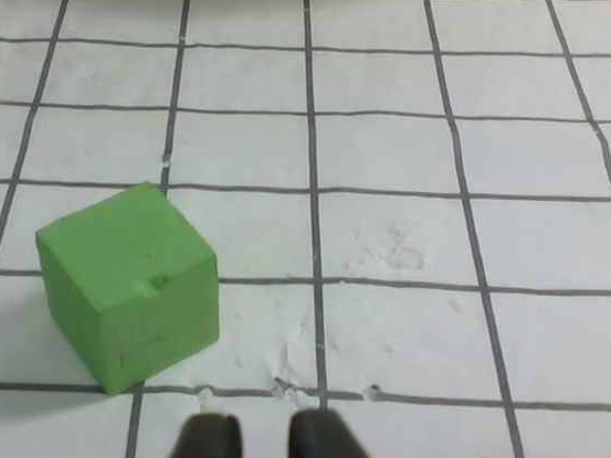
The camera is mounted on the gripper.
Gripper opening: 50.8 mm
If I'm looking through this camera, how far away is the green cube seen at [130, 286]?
Estimated at 24.1cm.
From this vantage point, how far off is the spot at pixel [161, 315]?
It's about 25.1cm away.
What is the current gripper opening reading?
50.8 mm
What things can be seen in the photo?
A green cube, a white surface with grid lines, and dark gripper tips
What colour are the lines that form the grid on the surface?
The grid lines are dark grey.
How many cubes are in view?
One cube
